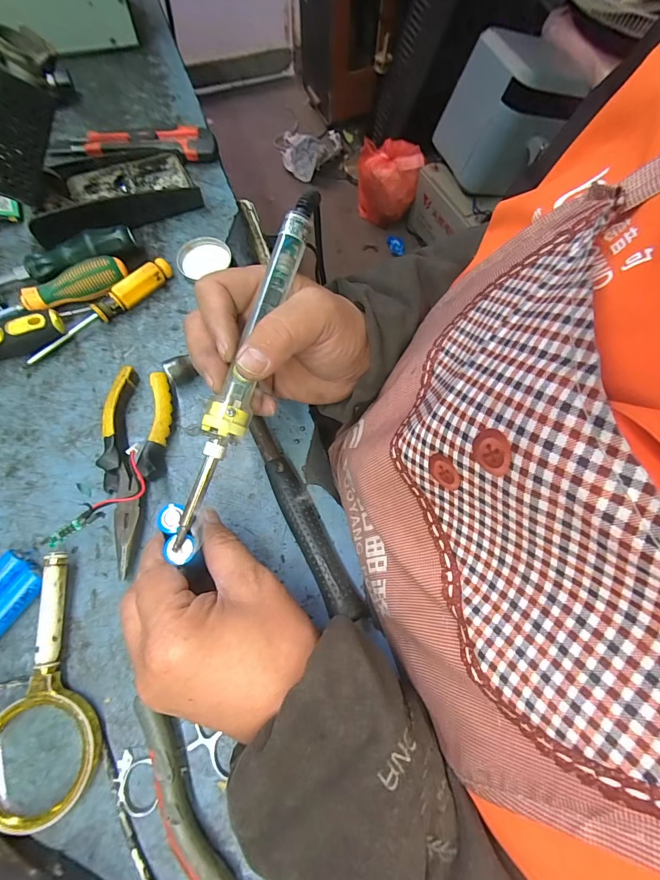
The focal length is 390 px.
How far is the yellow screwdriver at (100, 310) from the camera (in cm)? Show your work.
Edge pixels: (27, 366), (168, 262)
Actual size parallel to the image plane ≈ 15.5 cm
Size in pixels = √((168 − 27)² + (366 − 262)²) = 175 px
Depth = focal length × actual size / size in pixels = 390 × 15.5 / 175 = 34.5 cm
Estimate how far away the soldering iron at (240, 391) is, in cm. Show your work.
Edge pixels: (317, 194), (172, 554)
Actual size parallel to the image plane ≈ 23.4 cm
Size in pixels = √((317 − 172)² + (554 − 194)²) = 388 px
Depth = focal length × actual size / size in pixels = 390 × 23.4 / 388 = 23.5 cm
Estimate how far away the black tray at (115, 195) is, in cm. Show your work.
Edge pixels: (28, 225), (197, 186)
Actual size parallel to the image plane ≈ 17.4 cm
Size in pixels = √((197 − 28)² + (225 − 186)²) = 173 px
Depth = focal length × actual size / size in pixels = 390 × 17.4 / 173 = 39.2 cm
